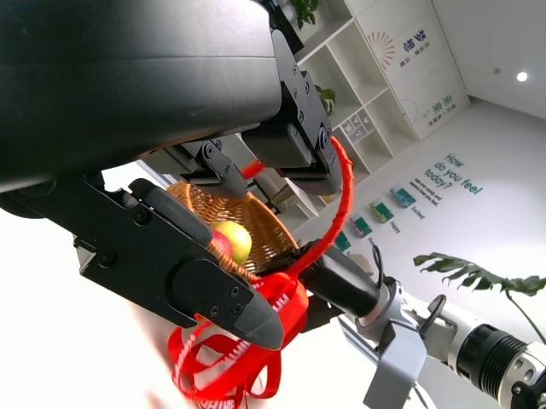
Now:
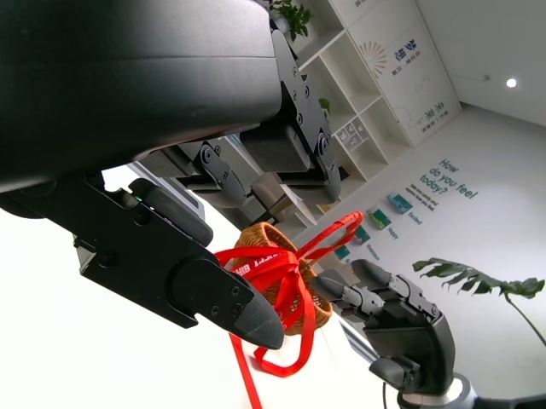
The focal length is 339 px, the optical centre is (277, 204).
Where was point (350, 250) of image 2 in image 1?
[351, 242]
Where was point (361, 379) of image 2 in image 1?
[353, 370]
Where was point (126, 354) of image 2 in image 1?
[95, 337]
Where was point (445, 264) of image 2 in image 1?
[447, 259]
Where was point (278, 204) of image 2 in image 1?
[280, 195]
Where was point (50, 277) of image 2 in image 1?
[14, 252]
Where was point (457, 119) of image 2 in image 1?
[465, 113]
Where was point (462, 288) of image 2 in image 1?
[463, 284]
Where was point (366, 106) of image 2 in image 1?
[372, 97]
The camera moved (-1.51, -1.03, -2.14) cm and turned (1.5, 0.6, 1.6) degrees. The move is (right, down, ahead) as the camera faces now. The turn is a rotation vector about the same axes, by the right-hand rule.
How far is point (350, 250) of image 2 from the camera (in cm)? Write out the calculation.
Match in image 1: (351, 242)
Lens distortion: small
Corrected for the turn = (351, 242) rotated by (-1.5, -0.6, -1.6) degrees = (349, 249)
Shift in x = 349 − 350 = -1 px, too small to triangulate
Depth by eye ≈ 369.7 cm
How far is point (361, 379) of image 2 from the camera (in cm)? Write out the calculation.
Match in image 1: (353, 370)
Lens distortion: small
Corrected for the turn = (353, 370) rotated by (-1.5, -0.6, -1.6) degrees = (355, 379)
Shift in x = 355 − 361 = -6 px, too small to triangulate
Depth by eye ≈ 71.9 cm
